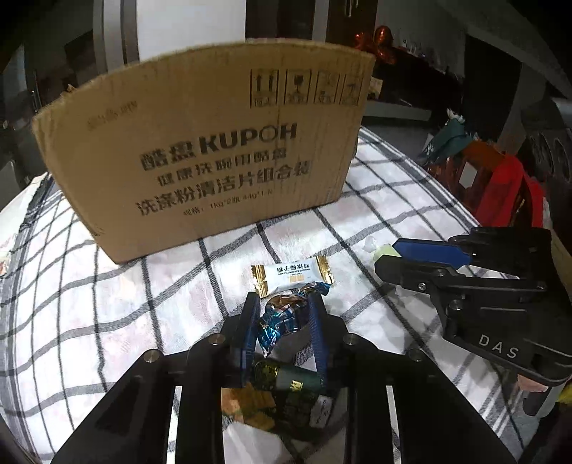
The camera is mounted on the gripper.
- point (x=190, y=323) depth: 0.139 metres.
- point (x=205, y=264) → point (x=301, y=313) length: 0.095 metres.
- lens-to-point (x=301, y=313) distance: 0.111 metres.
